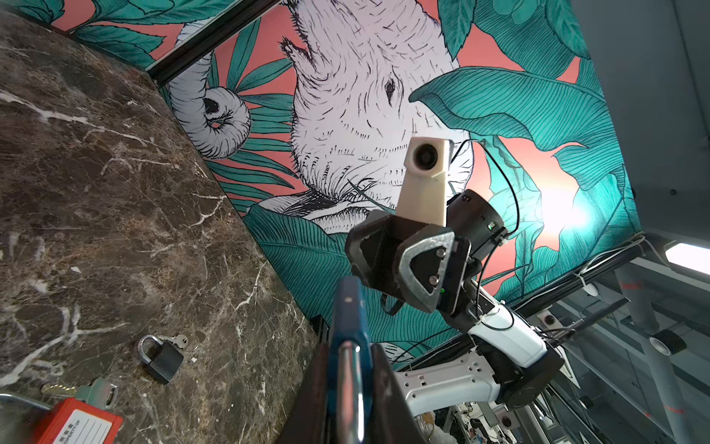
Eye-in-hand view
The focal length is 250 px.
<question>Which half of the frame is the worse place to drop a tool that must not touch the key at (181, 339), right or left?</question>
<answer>Left</answer>
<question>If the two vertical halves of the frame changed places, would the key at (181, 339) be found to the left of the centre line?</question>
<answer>No</answer>
